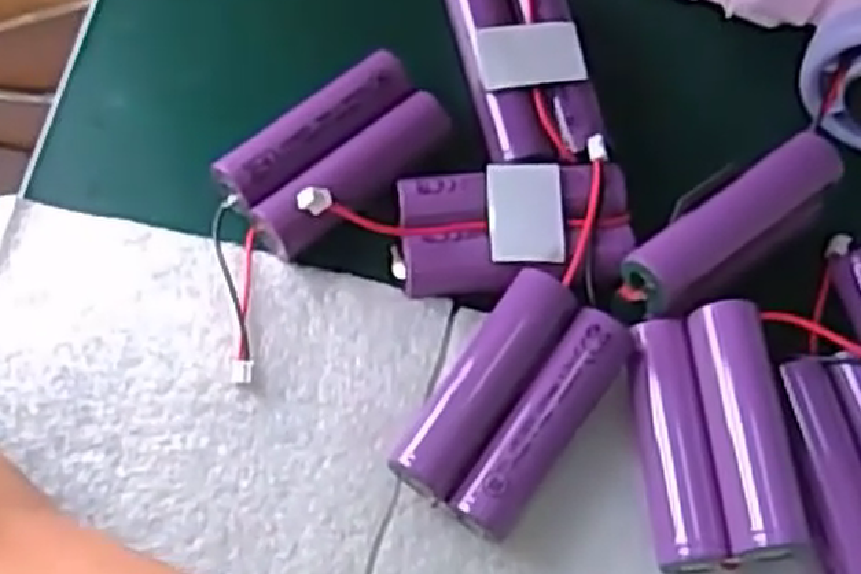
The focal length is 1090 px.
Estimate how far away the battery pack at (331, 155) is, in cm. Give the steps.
Endpoints: (249, 223), (433, 95)
True size: about 6.6 cm
Size in the image = sqrt((433 - 249)^2 + (223 - 95)^2) = 224 px
Depth = focal length * true size / size in the image = 1090 * 6.6 / 224 = 32.1 cm
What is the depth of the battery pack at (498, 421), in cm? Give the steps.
Endpoints: (593, 307), (449, 510)
True size: about 6.6 cm
Size in the image = sqrt((593 - 449)^2 + (510 - 307)^2) = 249 px
Depth = focal length * true size / size in the image = 1090 * 6.6 / 249 = 28.9 cm
